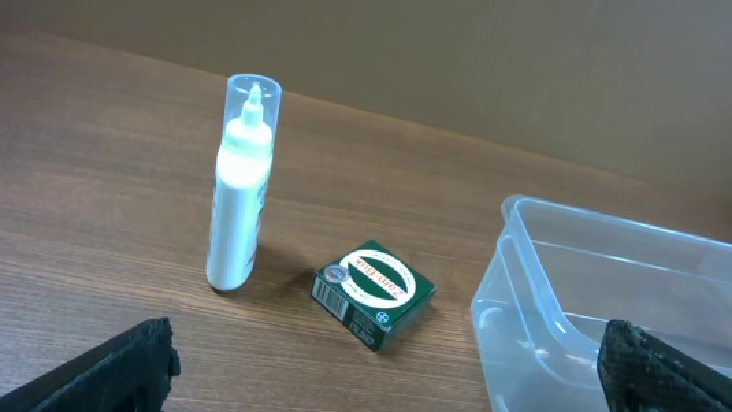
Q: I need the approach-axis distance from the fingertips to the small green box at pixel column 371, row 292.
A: About 6.5 in.
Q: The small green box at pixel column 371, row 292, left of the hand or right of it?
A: Left.
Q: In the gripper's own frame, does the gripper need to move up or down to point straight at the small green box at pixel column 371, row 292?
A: Down.
